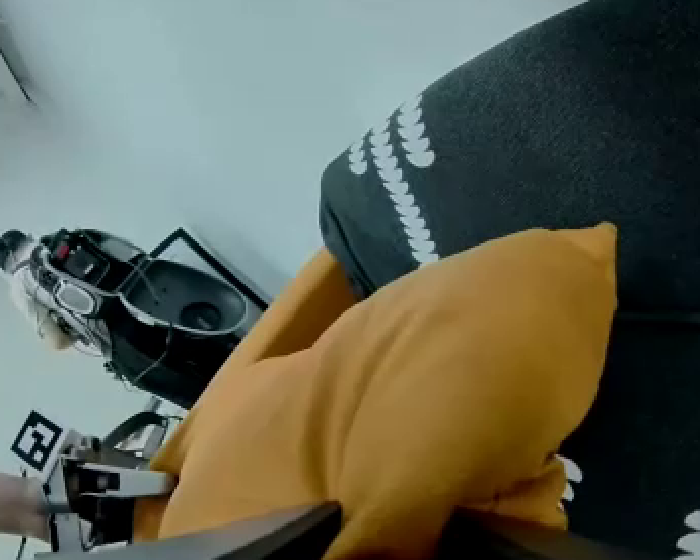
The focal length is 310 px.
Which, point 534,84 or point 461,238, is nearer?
point 534,84

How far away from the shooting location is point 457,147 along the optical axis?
0.333 meters

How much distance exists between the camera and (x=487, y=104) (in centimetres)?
28.3

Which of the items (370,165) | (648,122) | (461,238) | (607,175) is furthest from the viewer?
(370,165)

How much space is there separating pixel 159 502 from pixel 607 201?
21.73 inches

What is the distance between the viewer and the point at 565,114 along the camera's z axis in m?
0.226

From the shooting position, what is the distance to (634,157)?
0.191 metres

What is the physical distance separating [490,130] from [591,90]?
0.107 meters

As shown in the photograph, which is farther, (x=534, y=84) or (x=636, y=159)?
(x=534, y=84)

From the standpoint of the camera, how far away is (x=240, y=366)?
54.6cm

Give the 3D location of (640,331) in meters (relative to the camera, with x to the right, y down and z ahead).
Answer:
(0.306, 0.039, 0.240)

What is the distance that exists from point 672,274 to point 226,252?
1.704 metres

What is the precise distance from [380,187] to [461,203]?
0.146m

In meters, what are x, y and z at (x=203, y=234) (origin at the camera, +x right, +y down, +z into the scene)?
(-0.765, -0.256, 1.609)

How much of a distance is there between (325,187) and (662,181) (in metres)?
0.529

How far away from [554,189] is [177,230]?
2012 mm

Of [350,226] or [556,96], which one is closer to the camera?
[556,96]

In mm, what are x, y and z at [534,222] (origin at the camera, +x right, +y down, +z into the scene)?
(193, -69, 298)

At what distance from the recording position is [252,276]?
5.511ft

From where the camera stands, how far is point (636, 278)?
0.767ft

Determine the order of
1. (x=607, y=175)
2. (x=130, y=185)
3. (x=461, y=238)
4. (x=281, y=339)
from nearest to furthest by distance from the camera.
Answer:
(x=607, y=175), (x=461, y=238), (x=281, y=339), (x=130, y=185)

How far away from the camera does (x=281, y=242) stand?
1.062 m

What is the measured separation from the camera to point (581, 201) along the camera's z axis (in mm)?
247
